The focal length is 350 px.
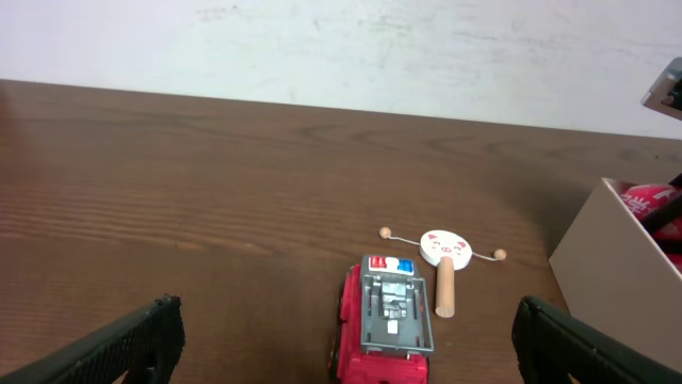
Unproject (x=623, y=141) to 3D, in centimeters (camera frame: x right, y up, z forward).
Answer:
(50.3, 9.3, 61.5)

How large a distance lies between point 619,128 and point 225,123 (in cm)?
69.4

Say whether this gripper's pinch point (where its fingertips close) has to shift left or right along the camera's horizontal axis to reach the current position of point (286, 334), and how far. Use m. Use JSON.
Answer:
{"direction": "left", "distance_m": 0.043}

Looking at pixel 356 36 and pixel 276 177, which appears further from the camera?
pixel 356 36

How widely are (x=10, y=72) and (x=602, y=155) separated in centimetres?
98.8

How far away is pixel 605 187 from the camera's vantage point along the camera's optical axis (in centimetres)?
28.2

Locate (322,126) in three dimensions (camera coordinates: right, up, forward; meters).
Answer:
(-0.034, 0.105, 0.546)

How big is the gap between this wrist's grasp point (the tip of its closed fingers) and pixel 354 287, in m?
0.15

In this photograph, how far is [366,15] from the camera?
0.52 meters

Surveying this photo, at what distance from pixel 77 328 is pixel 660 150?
838 mm

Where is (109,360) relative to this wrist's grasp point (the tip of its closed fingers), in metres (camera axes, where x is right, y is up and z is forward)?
(-0.046, 0.000, -0.027)

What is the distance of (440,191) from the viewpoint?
434 mm

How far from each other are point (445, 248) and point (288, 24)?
1.343ft

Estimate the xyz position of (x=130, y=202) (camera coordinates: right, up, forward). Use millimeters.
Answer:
(-226, -10, 363)

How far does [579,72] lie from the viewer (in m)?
0.57

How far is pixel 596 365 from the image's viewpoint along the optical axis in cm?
6.6

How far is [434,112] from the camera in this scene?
0.61 meters

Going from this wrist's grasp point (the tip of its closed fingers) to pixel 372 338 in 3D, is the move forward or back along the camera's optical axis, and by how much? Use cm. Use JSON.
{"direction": "forward", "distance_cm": 9.5}

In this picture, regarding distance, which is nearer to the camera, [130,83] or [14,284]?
[14,284]

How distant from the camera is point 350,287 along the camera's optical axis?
25.5 centimetres

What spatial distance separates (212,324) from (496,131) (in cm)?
53.1

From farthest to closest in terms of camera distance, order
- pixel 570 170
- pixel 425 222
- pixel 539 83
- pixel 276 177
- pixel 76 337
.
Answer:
pixel 539 83
pixel 570 170
pixel 276 177
pixel 425 222
pixel 76 337

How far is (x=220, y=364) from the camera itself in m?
0.24

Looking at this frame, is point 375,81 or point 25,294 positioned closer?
point 25,294

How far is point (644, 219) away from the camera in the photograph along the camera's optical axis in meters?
0.25

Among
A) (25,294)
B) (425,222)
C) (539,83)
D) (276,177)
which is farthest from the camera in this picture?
(539,83)

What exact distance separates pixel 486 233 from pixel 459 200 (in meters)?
0.06
